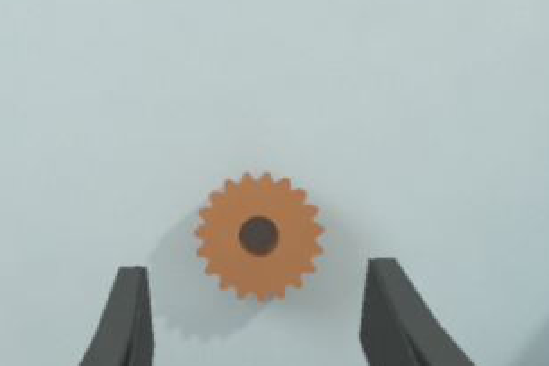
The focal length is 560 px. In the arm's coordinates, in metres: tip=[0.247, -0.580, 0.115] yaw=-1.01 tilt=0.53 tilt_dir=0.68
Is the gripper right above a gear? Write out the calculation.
Gear: pixel (259, 266)
Where the gripper would land: (256, 277)
Offset right in the picture ≈ 0.001 m
Offset up in the picture ≈ 0.003 m
Picture right, in the arm's axes = (cos(yaw), sin(yaw)) = (cos(-1.01), sin(-1.01)) = (0.532, -0.847)
Picture up, in the arm's axes = (-sin(yaw), cos(yaw)) = (0.847, 0.532)
Move = offset right × picture right + offset up × picture up = 0.001 × (0.532, -0.847) + 0.003 × (0.847, 0.532) = (0.003, 0.001) m
New position = tip + move = (0.247, -0.580) + (0.003, 0.001) = (0.250, -0.579) m
Length of the move = √(0.003² + 0.001²) = 0.003 m
Lined up (within 0.02 m)? 0.003 < 0.02, so yes
